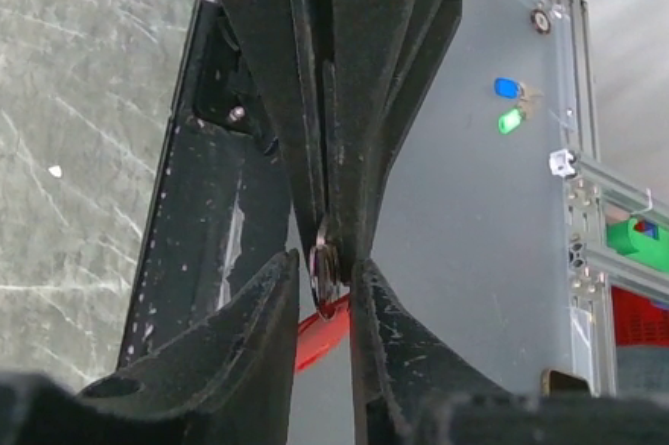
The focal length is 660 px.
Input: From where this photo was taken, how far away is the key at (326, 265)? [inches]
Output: About 5.9 in
